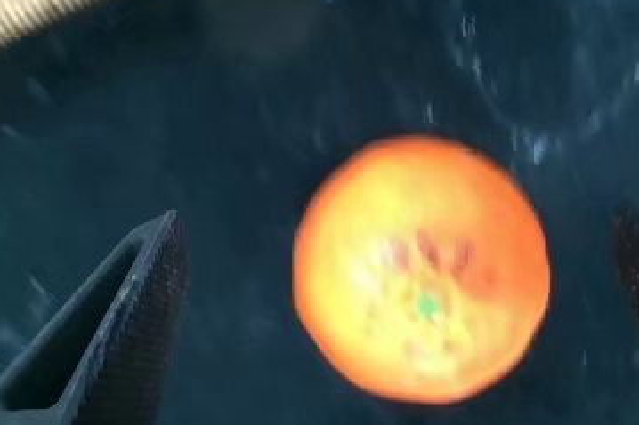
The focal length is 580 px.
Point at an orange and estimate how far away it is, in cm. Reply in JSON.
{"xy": [420, 271], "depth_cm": 13.5}
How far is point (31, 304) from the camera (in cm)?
20.0
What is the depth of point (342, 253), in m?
0.139
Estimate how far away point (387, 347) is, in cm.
14.1
